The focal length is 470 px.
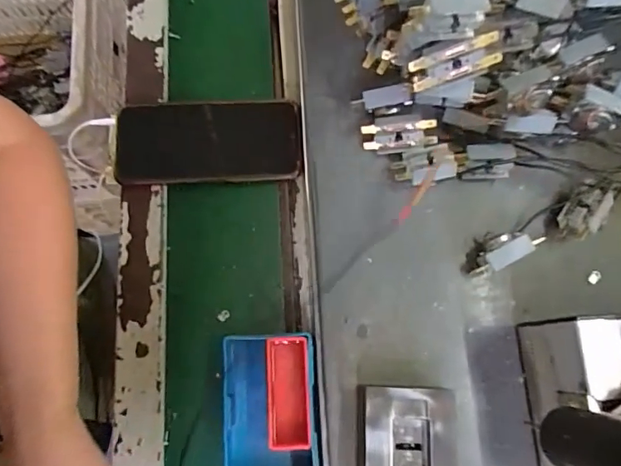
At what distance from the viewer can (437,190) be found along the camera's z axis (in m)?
0.40

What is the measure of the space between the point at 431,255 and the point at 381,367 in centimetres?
10.1

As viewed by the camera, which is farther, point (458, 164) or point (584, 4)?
point (458, 164)

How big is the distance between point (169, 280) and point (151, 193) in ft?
0.26

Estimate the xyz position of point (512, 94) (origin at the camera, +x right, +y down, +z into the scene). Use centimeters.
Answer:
(14.6, -10.0, 34.4)

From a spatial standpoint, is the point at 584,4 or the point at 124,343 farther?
the point at 124,343

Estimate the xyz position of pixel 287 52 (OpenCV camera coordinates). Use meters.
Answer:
(-0.022, -0.174, 0.455)

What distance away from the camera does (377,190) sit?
0.40 m

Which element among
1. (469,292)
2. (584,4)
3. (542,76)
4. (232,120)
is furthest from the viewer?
(232,120)

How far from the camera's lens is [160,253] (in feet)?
1.33

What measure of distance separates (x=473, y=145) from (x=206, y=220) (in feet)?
0.77

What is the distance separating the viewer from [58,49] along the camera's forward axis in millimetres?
763

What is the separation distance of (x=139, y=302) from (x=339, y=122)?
0.23 meters

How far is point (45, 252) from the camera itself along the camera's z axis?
321 millimetres

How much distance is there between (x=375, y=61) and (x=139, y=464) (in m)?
0.39

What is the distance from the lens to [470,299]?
0.39 metres

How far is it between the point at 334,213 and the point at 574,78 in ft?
0.68

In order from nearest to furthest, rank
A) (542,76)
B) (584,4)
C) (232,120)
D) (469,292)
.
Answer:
(584,4) → (542,76) → (469,292) → (232,120)

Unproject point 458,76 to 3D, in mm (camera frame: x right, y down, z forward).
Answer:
(104, -110, 335)

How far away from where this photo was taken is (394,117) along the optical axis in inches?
15.29

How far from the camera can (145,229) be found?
41.0 centimetres

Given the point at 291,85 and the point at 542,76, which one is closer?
the point at 542,76

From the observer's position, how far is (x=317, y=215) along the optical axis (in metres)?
0.40
